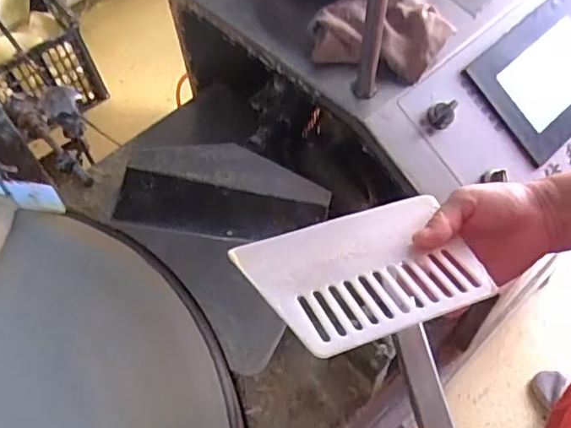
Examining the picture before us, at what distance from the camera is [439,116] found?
63.1 centimetres

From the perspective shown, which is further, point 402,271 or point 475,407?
point 475,407

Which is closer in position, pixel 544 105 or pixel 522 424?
pixel 544 105

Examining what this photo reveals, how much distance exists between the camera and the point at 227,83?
0.94 metres

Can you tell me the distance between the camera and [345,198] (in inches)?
29.27

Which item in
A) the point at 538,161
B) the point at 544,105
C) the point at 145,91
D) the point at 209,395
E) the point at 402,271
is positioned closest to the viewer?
the point at 402,271

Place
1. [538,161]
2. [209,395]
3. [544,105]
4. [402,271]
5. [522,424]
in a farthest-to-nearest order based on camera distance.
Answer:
[522,424] > [544,105] > [538,161] > [209,395] > [402,271]

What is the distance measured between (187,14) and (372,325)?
0.61m

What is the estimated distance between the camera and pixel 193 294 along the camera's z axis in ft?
2.15

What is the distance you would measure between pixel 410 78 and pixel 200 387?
417 mm

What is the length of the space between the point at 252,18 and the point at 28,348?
515mm

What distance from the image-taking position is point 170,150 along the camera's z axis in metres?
0.72

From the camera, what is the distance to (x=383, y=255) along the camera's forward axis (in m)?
0.41

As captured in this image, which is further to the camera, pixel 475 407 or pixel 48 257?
pixel 475 407

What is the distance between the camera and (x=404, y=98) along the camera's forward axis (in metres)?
0.65

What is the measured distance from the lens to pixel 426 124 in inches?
25.23

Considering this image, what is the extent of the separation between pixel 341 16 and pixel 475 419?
95.5 cm

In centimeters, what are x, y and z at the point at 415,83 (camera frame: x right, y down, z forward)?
(15.0, -15.1, 65.4)

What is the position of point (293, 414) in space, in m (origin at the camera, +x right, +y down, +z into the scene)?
(0.009, 0.223, 0.630)

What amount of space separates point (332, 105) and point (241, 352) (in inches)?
11.57

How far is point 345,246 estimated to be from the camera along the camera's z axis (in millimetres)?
412

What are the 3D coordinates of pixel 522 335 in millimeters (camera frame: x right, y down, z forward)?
(528, 271, 1261)

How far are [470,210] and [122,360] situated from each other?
41.9 centimetres
